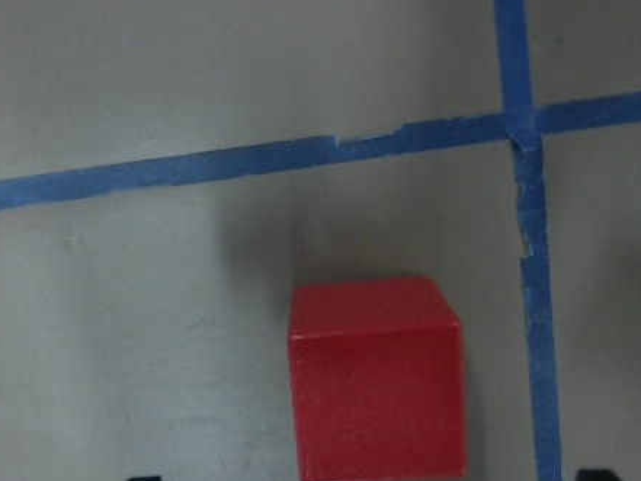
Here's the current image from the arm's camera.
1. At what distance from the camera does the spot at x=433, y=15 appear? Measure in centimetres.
21.0 centimetres from the camera.
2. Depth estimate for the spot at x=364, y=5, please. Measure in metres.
The spot at x=364, y=5 sits about 0.209 metres away.
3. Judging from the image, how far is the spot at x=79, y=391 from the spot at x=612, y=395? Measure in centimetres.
It's about 18.9 centimetres.
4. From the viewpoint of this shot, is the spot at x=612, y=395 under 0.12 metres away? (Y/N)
N
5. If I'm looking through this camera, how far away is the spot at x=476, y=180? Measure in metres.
Roughly 0.222 metres from the viewpoint.
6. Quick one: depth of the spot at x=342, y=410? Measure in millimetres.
Estimated at 182 millimetres.
